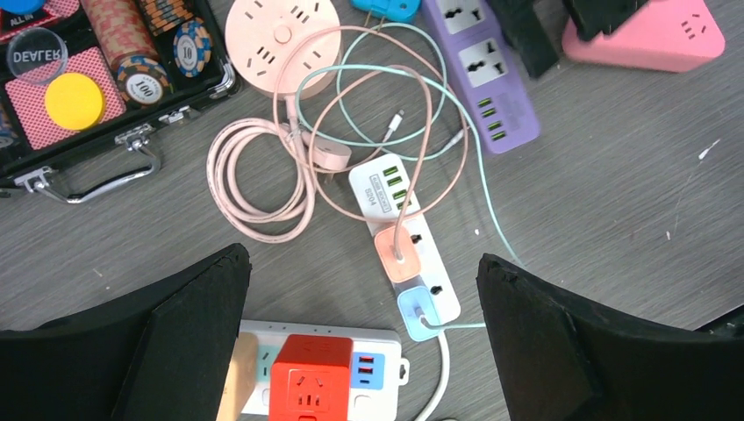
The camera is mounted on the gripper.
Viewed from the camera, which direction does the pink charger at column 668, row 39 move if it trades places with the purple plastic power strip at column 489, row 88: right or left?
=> left
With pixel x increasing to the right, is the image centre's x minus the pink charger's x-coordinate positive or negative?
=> negative
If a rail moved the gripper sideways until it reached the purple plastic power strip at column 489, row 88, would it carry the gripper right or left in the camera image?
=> right
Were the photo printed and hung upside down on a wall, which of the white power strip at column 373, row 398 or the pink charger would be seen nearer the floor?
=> the pink charger
